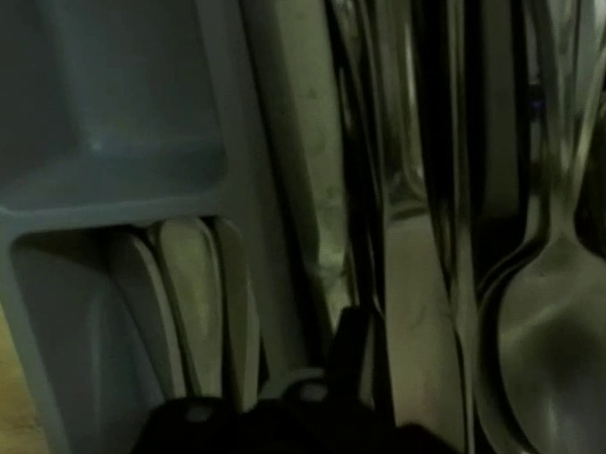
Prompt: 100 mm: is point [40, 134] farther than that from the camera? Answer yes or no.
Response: Yes

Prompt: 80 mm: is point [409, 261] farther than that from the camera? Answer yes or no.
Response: Yes

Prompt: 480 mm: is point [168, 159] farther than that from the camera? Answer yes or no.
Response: No

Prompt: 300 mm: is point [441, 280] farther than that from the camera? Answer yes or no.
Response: No

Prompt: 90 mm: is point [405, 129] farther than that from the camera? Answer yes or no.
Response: Yes

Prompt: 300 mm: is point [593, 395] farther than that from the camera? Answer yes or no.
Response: No

